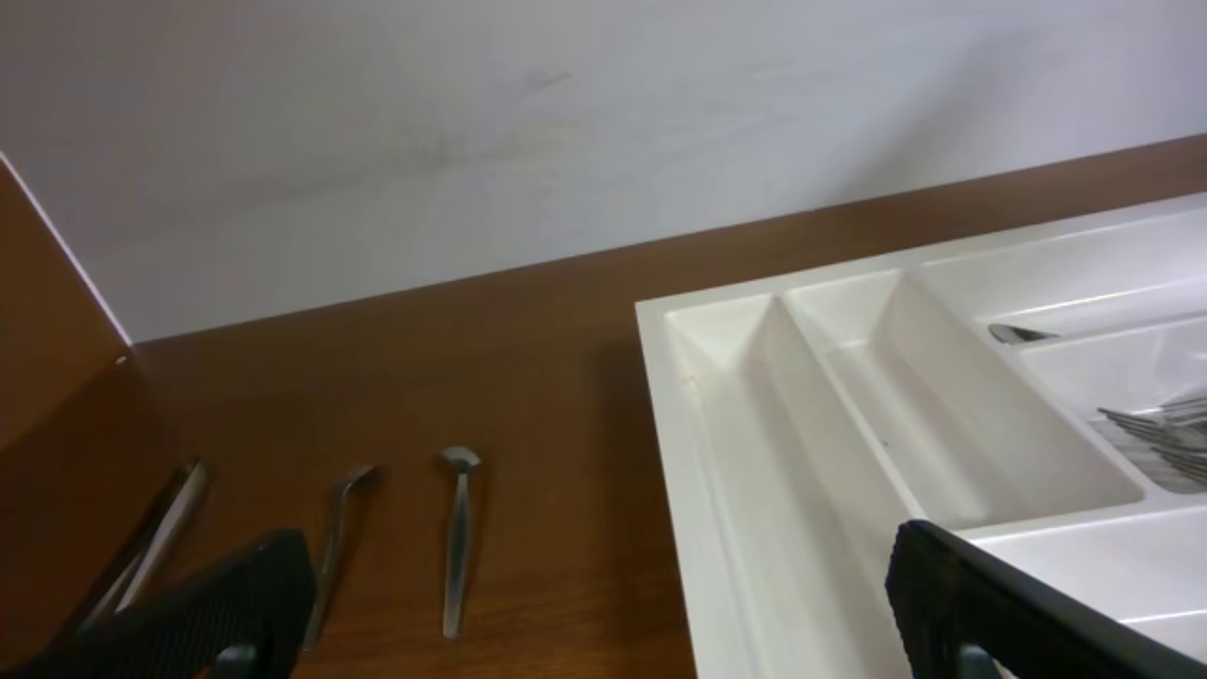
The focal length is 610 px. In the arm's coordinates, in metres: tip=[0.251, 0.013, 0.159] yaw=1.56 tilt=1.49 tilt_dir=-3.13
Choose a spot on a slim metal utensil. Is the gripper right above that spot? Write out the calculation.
Slim metal utensil: pixel (462, 459)
Where the gripper would land: below the image
Error right in the image ≈ -0.125 m
Error up in the image ≈ 0.230 m
Image right, in the arm's axes = (cos(yaw), sin(yaw)) = (cos(1.56), sin(1.56)) = (0.011, 1.000)
Image up, in the arm's axes = (-sin(yaw), cos(yaw)) = (-1.000, 0.011)
Move = error right × image right + error up × image up = -0.125 × (0.011, 1.000) + 0.230 × (-1.000, 0.011) = (-0.231, -0.122) m
Goal = tip + move = (0.251, 0.013) + (-0.231, -0.122) = (0.020, -0.109) m
Distance to move = √((-0.231)² + (-0.122)²) = 0.261 m
Lined up (within 0.02 m)? 0.261 ≥ 0.02, so no
